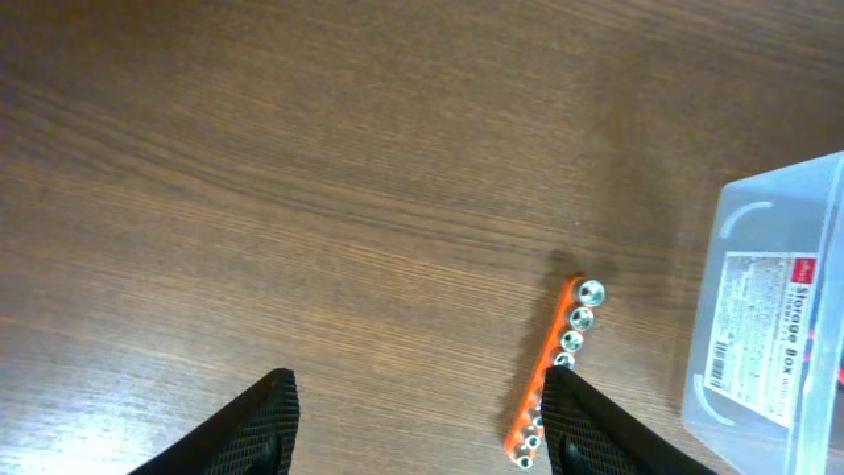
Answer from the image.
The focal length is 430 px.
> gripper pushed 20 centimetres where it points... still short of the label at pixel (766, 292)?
Nope.
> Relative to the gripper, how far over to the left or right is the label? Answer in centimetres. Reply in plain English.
Roughly 16.9 centimetres right.
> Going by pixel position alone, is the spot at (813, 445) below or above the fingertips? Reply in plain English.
The spot at (813, 445) appears below the fingertips in the image.
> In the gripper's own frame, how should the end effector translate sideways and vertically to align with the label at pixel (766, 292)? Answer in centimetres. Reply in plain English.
Shift 16.9 centimetres right and 4.3 centimetres down.
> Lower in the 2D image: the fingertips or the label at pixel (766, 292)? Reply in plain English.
The fingertips are lower in the 2D image.
